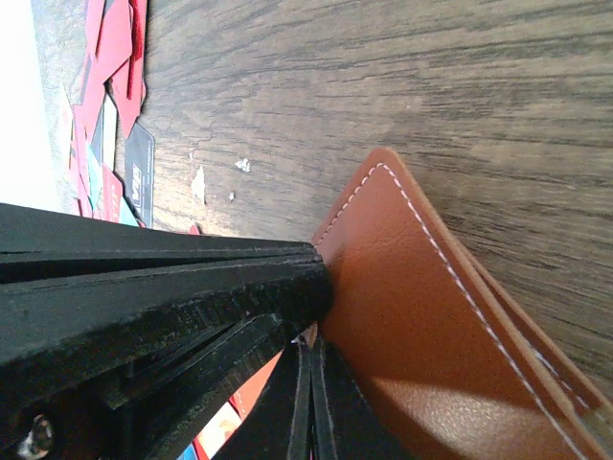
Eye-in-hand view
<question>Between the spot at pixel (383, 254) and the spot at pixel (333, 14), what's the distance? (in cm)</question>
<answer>6.6</answer>
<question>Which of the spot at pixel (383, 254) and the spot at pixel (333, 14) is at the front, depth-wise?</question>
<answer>spot at pixel (383, 254)</answer>
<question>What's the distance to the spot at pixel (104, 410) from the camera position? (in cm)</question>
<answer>8.3</answer>
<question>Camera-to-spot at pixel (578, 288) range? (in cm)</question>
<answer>6.5</answer>
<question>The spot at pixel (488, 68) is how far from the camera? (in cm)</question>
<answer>7.1</answer>
